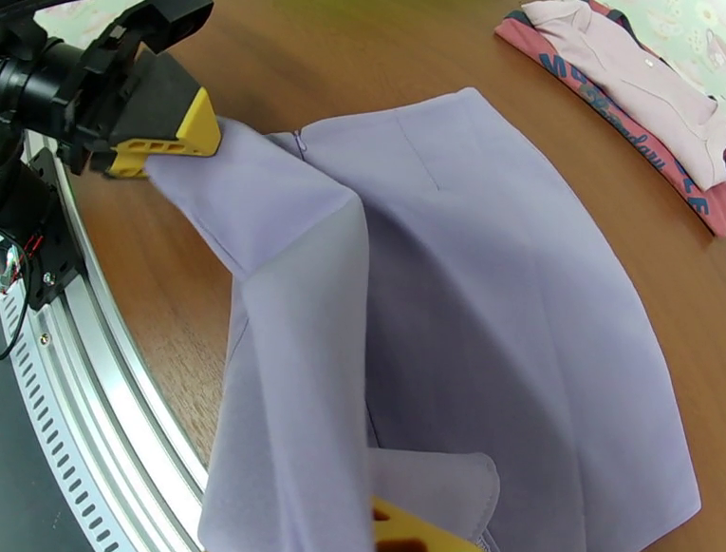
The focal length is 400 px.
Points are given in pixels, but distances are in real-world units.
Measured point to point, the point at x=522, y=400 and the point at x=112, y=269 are 30 cm apart.
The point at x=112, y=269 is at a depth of 26 cm.
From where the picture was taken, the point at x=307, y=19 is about 36 cm away.
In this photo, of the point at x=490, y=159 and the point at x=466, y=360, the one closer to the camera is the point at x=466, y=360.
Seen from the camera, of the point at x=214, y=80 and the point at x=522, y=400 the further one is the point at x=214, y=80.
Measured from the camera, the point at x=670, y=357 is 23 cm away.
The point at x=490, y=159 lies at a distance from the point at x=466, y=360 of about 15 cm.
